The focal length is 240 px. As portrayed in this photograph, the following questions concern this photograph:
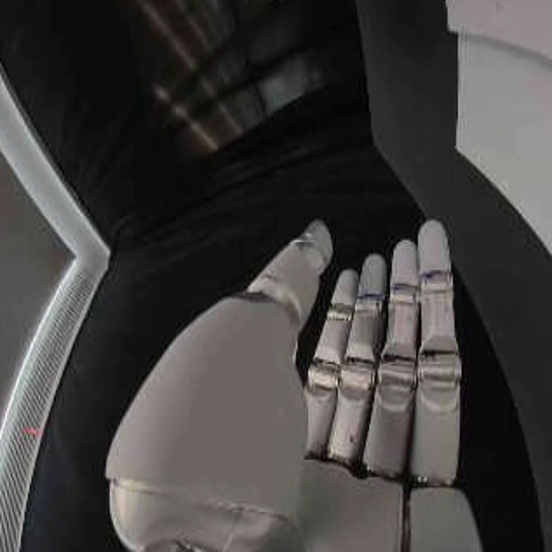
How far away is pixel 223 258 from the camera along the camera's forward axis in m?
0.904

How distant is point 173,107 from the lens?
1.032 m

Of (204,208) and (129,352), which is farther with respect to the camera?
(204,208)

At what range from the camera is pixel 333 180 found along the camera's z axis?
95.3cm

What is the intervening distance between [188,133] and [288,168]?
526 mm

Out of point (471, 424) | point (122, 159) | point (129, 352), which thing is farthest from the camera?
point (122, 159)

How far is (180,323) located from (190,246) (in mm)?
340

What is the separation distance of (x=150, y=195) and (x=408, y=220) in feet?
4.259

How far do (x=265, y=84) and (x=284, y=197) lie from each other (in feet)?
1.601

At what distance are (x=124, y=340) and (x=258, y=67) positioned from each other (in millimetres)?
1138

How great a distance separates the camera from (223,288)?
0.818m

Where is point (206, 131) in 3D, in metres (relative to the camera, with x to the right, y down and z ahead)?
(-0.349, -0.598, 1.128)

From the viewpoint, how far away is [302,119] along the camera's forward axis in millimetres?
1136

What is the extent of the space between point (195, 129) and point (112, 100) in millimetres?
459

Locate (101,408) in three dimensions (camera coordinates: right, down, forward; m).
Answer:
(-0.674, 0.379, 0.707)

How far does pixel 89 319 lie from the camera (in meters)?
1.069

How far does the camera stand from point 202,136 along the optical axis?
3.741 feet

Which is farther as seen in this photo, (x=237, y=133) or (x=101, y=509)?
(x=237, y=133)

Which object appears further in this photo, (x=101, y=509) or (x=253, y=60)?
(x=253, y=60)

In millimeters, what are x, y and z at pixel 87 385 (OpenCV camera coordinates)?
(-827, 350, 800)

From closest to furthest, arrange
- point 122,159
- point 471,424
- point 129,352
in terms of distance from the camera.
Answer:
point 471,424, point 129,352, point 122,159

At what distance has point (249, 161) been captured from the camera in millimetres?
1193

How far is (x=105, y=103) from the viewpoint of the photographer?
930mm
